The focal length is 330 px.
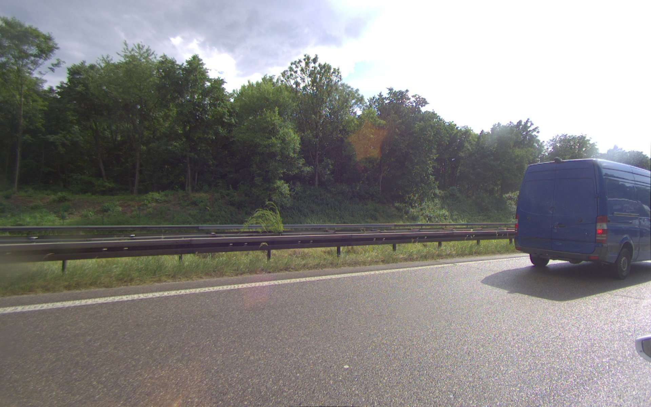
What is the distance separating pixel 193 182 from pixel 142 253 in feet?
110

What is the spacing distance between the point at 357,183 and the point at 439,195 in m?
15.7

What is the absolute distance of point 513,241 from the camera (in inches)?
311

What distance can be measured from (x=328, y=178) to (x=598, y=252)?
126 feet

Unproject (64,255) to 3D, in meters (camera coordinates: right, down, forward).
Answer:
(-4.64, 0.84, 5.89)

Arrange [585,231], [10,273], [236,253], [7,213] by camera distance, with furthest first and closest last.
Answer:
[7,213] → [236,253] → [585,231] → [10,273]

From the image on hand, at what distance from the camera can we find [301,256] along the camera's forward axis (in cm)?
818

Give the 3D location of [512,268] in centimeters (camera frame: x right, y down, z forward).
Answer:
(446, 145, 805)

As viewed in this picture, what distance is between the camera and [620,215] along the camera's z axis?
762 centimetres

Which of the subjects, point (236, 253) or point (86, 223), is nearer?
point (236, 253)

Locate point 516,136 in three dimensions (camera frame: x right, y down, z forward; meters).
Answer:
(35.95, -12.80, 63.74)

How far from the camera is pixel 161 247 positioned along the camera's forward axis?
21.7 feet

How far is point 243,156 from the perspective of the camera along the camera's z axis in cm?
4991

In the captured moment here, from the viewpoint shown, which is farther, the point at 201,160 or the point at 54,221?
the point at 201,160

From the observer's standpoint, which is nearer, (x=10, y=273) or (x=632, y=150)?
(x=10, y=273)

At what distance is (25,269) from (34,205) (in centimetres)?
2855

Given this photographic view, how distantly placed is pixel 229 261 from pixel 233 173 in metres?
40.7

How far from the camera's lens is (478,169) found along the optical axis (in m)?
55.0

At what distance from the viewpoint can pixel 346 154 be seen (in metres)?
51.0

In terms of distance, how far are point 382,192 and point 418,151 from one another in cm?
707

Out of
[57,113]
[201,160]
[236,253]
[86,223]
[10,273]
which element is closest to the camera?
[10,273]

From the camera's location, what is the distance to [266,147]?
31.8 m

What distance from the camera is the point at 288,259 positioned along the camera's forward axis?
777 cm
